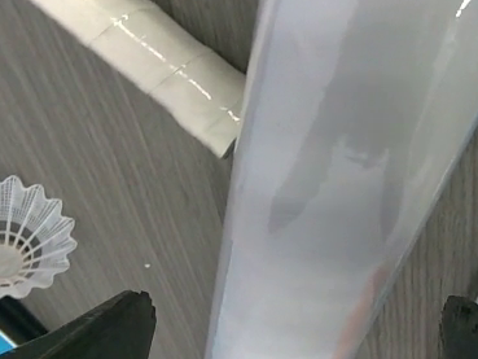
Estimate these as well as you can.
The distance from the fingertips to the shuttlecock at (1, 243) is 7.7 inches.
